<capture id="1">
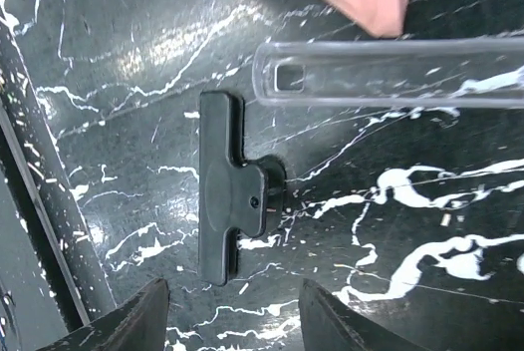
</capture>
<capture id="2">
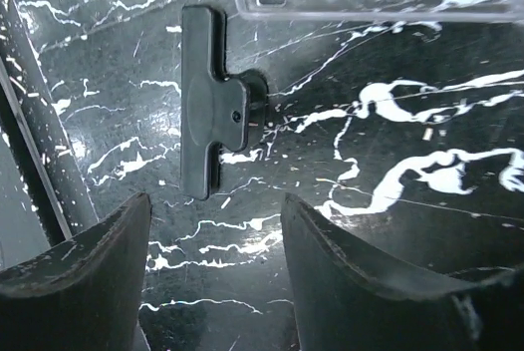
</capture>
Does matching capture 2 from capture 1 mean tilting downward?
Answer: yes
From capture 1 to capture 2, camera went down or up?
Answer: down
